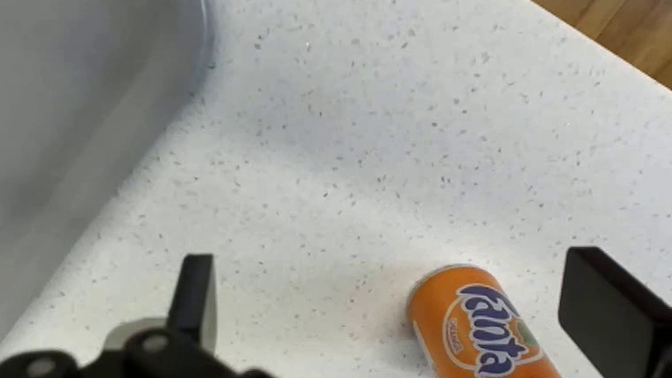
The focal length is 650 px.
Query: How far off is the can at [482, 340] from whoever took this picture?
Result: 33.1 cm
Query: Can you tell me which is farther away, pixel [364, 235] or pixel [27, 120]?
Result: pixel [364, 235]
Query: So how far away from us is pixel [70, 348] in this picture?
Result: 36.8 cm
